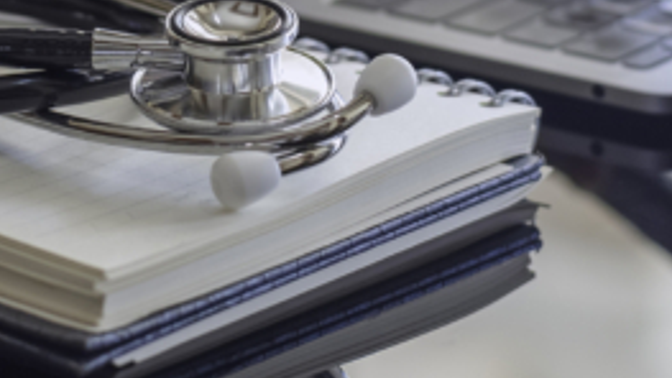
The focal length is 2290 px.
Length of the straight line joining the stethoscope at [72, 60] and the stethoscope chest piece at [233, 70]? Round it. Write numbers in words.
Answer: Three centimetres.
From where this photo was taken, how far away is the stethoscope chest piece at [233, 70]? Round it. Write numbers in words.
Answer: Forty-six centimetres.
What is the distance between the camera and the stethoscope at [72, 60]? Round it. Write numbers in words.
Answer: Forty-six centimetres.
